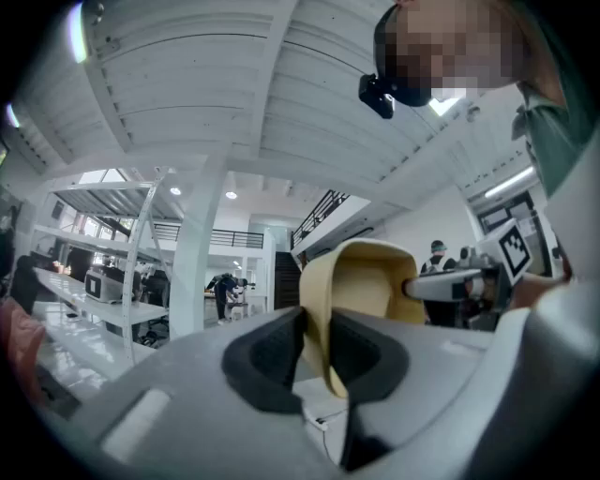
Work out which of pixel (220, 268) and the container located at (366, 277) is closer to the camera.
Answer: the container located at (366, 277)
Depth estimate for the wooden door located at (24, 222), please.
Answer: wooden door not visible
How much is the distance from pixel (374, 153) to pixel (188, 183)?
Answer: 655cm
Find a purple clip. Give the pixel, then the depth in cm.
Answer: not in this picture
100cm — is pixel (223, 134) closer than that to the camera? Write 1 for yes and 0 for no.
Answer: 0
